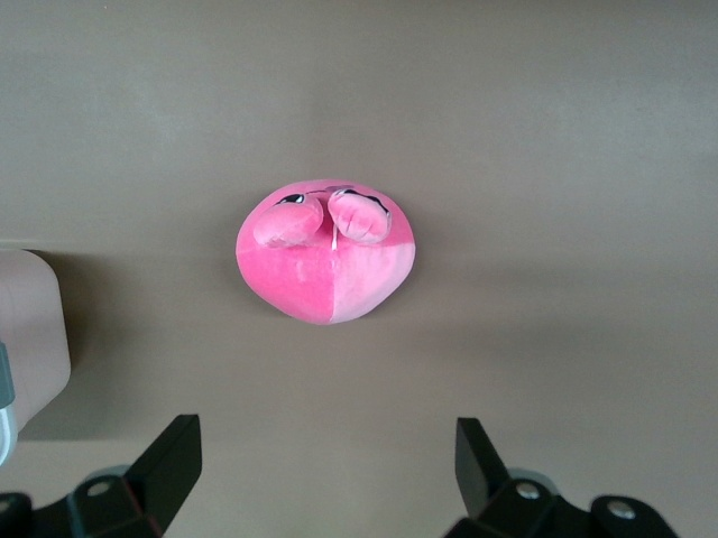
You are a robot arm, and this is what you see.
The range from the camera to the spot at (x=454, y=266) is 54 centimeters.
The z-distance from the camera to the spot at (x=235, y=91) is 49 centimeters.
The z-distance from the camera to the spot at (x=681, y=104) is 50 centimeters.
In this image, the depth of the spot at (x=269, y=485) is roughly 60 centimeters.
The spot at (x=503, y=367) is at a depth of 57 centimeters.
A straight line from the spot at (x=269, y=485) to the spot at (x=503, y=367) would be 36 centimeters long.
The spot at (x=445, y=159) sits 51 centimeters from the camera.
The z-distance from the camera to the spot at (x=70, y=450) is 59 centimeters.
